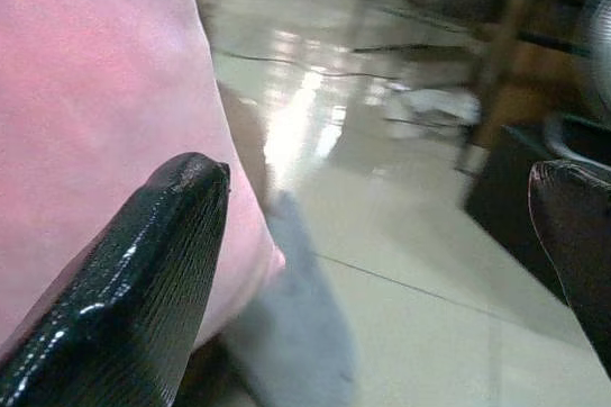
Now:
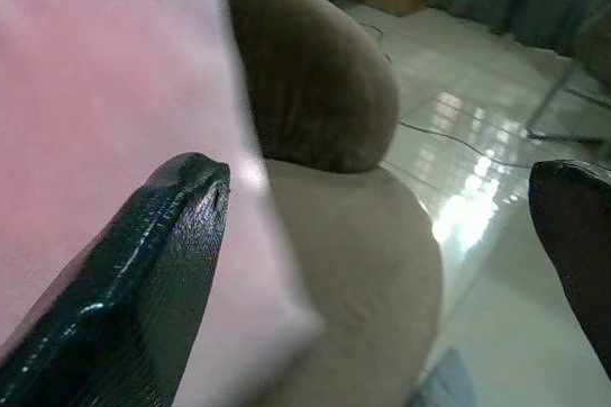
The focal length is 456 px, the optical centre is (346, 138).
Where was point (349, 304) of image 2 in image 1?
hidden
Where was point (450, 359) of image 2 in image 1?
[284, 201]
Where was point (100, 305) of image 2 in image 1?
on the gripper
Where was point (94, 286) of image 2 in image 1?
on the gripper
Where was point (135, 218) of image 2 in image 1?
on the gripper
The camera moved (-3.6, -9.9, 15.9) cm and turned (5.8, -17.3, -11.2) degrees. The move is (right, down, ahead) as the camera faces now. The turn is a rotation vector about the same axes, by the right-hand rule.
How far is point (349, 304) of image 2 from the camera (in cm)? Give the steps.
In image 1: hidden, so can't triangulate
Depth by eye ≈ 54.0 cm
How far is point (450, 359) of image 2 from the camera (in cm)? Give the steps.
In image 1: (284, 201)
Lens distortion: small
With the camera's turn undone = (284, 201) rotated by (-5.8, 17.3, 11.2) degrees = (406, 249)
Disparity in y = 249 - 359 = -110 px
Pixels from centre = 249 - 138 = 111 px
Depth = (focal length * move down - pixels from centre * move ahead) / disparity = (456 * (-9.9) - 111 * 15.9) / (-110) = (-4514.4 - 1764.9) / (-110) = -6279.3 / (-110) = 57.1 cm
